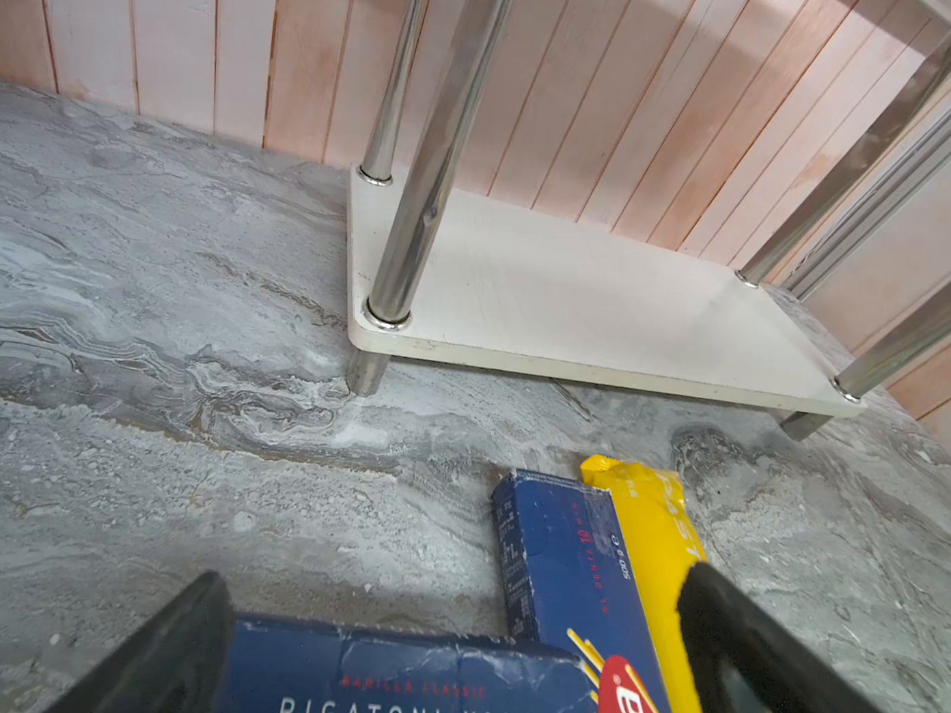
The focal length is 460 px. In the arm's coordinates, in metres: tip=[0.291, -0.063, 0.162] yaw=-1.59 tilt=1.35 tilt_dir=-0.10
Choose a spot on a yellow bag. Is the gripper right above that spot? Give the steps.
Yellow bag: at (665, 546)
Where the gripper would land: (362, 709)
Error right in the image ≈ 0.187 m
Error up in the image ≈ 0.097 m
Image right, in the arm's axes = (cos(yaw), sin(yaw)) = (cos(-1.59), sin(-1.59)) = (-0.019, -1.000)
Image up, in the arm's axes = (-sin(yaw), cos(yaw)) = (1.000, -0.019)
Move = error right × image right + error up × image up = 0.187 × (-0.019, -1.000) + 0.097 × (1.000, -0.019) = (0.093, -0.189) m
New position = tip + move = (0.291, -0.063) + (0.093, -0.189) = (0.384, -0.252) m
Distance to move = √(0.093² + (-0.189)²) = 0.211 m
Lined up (within 0.02 m)? 0.211 ≥ 0.02, so no
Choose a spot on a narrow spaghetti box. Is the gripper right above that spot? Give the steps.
Narrow spaghetti box: at (570, 583)
Where the gripper would land: (362, 709)
Error right in the image ≈ 0.104 m
Error up in the image ≈ 0.061 m
Image right, in the arm's axes = (cos(yaw), sin(yaw)) = (cos(-1.59), sin(-1.59)) = (-0.019, -1.000)
Image up, in the arm's axes = (-sin(yaw), cos(yaw)) = (1.000, -0.019)
Move = error right × image right + error up × image up = 0.104 × (-0.019, -1.000) + 0.061 × (1.000, -0.019) = (0.059, -0.105) m
New position = tip + move = (0.291, -0.063) + (0.059, -0.105) = (0.350, -0.168) m
Distance to move = √(0.059² + (-0.105)²) = 0.120 m
Lined up (within 0.02 m)? 0.120 ≥ 0.02, so no
